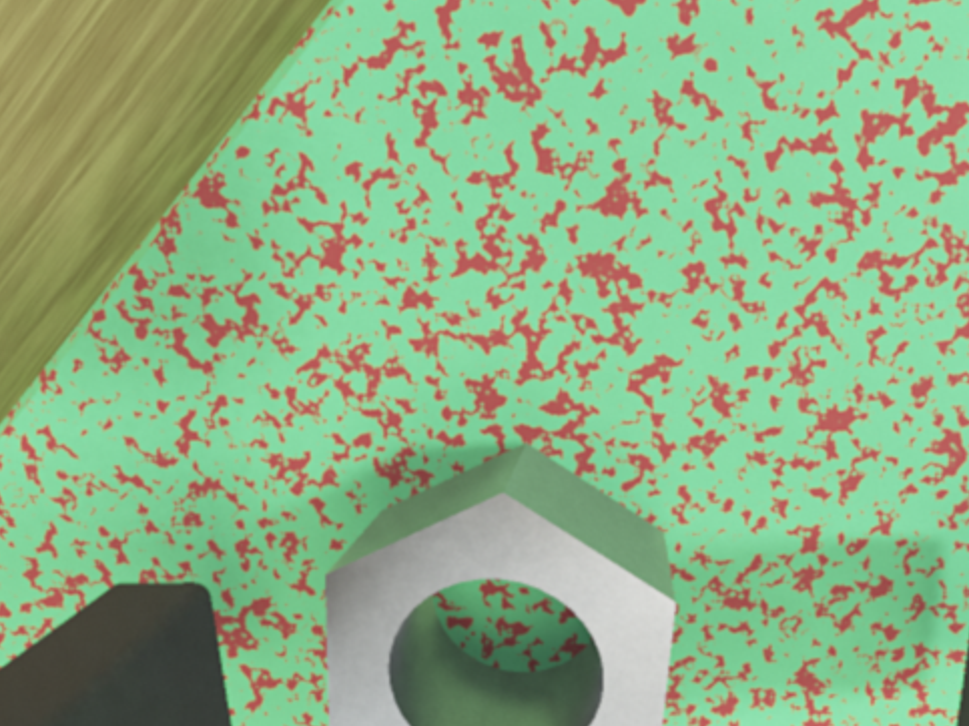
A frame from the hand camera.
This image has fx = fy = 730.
Prompt: I wonder which is closer to the gripper fingertips, the nut or the surface at [374, 113].
Response: the nut

Prompt: Which is closer to the end-of-arm tool, the surface at [131, 37] or the surface at [346, 205]?
Response: the surface at [346, 205]

